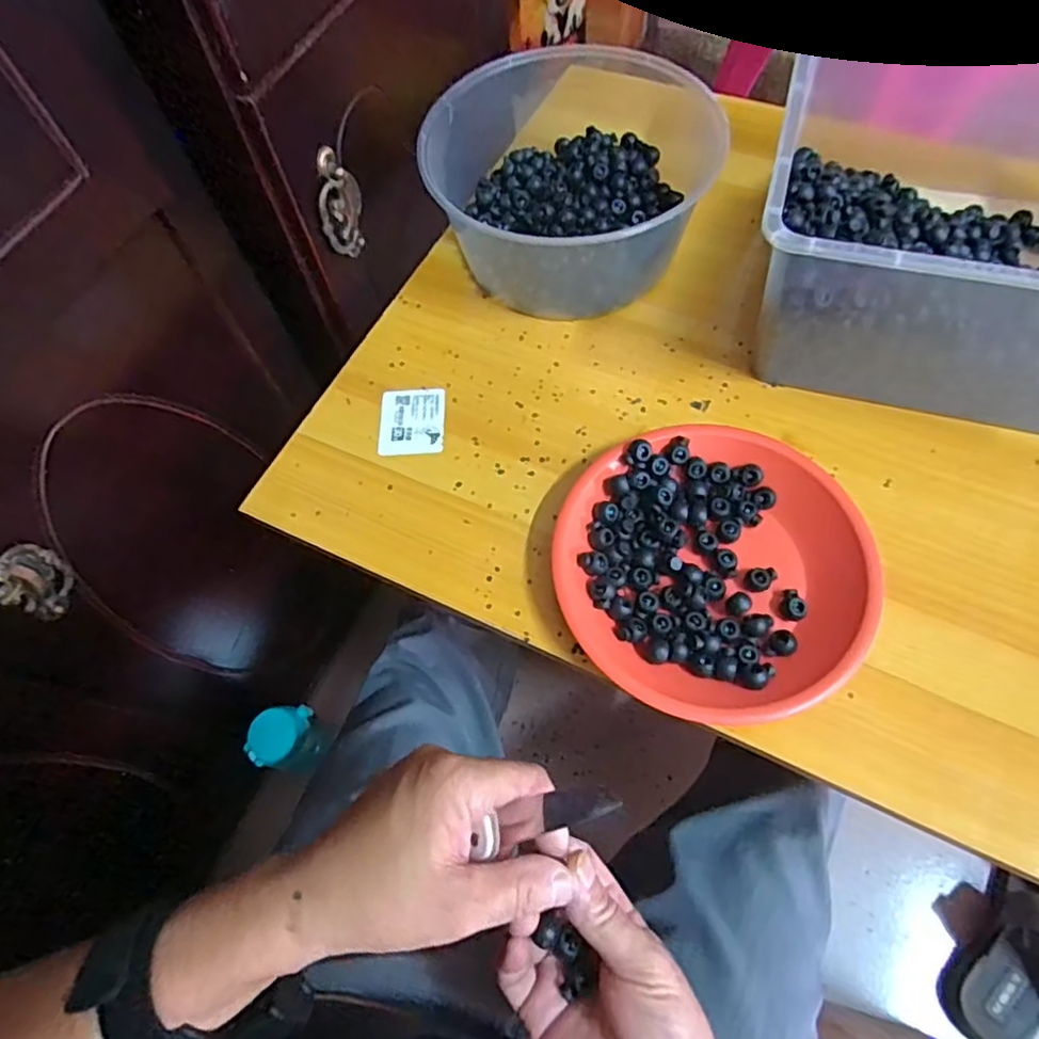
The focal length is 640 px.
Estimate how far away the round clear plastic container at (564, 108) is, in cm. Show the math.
Endpoints: (417, 151), (729, 151)
Physical size: about 26.2 cm
Size in the image = 729 - 417 = 312 px
Depth = focal length * physical size / size in the image = 640 * 26.2 / 312 = 53.7 cm
